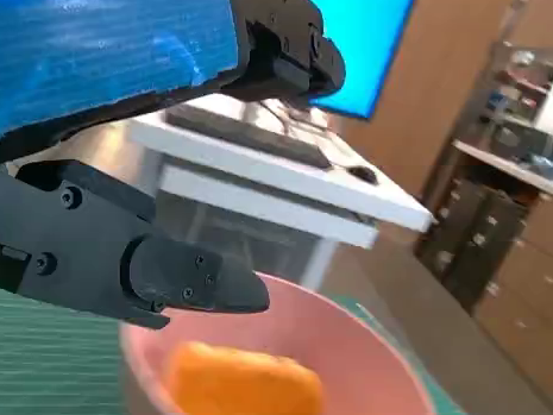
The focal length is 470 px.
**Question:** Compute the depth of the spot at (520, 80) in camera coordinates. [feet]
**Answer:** 10.4 ft

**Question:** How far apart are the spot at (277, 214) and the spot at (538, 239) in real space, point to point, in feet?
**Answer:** 6.0 ft

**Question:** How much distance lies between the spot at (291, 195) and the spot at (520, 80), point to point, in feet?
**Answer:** 8.9 ft

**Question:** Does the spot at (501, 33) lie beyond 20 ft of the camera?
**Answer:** no

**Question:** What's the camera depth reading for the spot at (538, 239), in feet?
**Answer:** 7.8 ft

